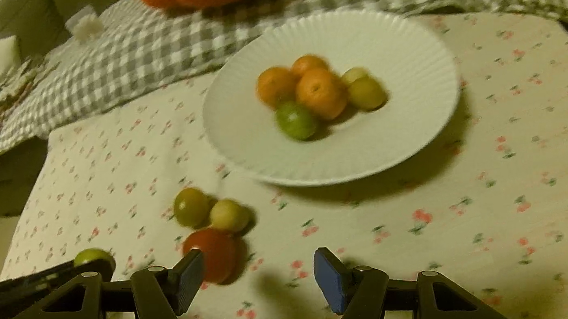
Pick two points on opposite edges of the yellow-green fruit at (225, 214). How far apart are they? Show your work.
True span ≈ 2.8 cm
Edge pixels: (210, 211), (248, 220)
Apparent span = √((248 − 210)² + (220 − 211)²) = 39 px
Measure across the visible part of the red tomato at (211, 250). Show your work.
True span ≈ 3.7 cm
Edge pixels: (195, 231), (231, 274)
Apparent span = √((231 − 195)² + (274 − 231)²) = 56 px
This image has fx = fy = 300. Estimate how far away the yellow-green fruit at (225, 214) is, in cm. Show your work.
Distance from the camera = focal length × true span ÷ apparent span = 300 × 2.8 ÷ 39 = 21.5 cm
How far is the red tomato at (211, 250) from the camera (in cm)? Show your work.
Distance from the camera = focal length × true span ÷ apparent span = 300 × 3.7 ÷ 56 = 19.8 cm
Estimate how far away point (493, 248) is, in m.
0.142
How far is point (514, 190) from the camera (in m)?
0.152
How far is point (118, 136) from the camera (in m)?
0.374
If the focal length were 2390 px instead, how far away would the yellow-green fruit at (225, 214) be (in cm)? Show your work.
Distance from the camera = focal length × true span ÷ apparent span = 2390 × 2.8 ÷ 39 = 171.6 cm
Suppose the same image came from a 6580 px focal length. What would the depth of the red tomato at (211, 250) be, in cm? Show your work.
Distance from the camera = focal length × true span ÷ apparent span = 6580 × 3.7 ÷ 56 = 434.8 cm
